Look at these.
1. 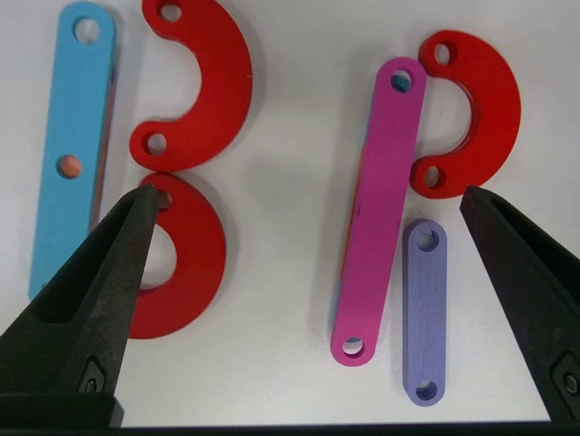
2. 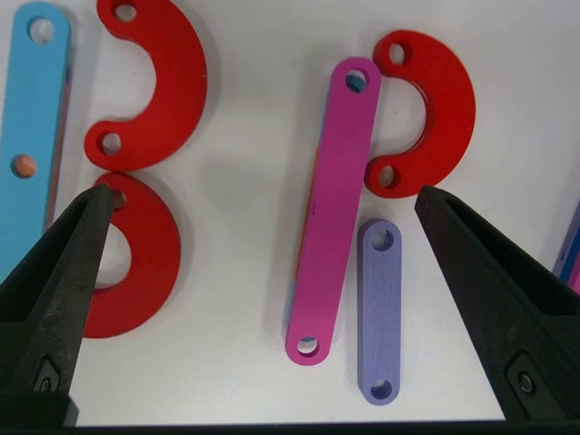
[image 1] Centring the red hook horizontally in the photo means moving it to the left.
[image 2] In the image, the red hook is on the right.
